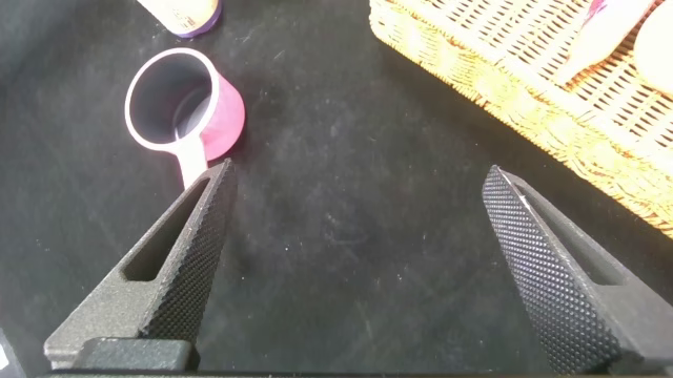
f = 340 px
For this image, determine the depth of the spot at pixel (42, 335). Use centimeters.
Approximately 33.1 centimeters.
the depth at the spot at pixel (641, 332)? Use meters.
Its depth is about 0.065 meters.
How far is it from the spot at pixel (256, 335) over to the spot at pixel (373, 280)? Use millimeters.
It's about 107 millimeters.
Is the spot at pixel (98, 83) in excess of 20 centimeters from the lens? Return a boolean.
True
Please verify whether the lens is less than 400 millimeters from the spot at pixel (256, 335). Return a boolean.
True
